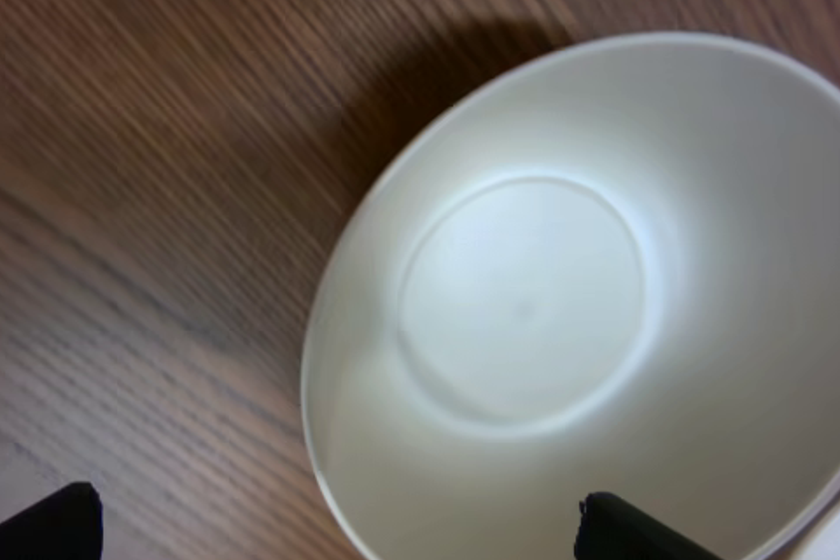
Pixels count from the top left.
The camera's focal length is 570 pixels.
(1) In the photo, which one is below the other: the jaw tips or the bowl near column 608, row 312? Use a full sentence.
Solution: The jaw tips appear below the bowl near column 608, row 312 in the photo.
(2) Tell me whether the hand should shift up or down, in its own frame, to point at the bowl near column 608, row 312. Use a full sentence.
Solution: In gripper coordinates, the vertical direction toward the bowl near column 608, row 312 is down.
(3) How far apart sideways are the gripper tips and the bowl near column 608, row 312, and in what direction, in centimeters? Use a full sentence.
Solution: The horizontal offset in the image from the tool tip to the bowl near column 608, row 312 is 10.1 centimeters to the right.
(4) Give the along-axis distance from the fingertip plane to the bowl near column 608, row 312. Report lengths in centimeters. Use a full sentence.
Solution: In the gripper's forward direction, the gap from the tips to the bowl near column 608, row 312 measures 12.4 centimeters.
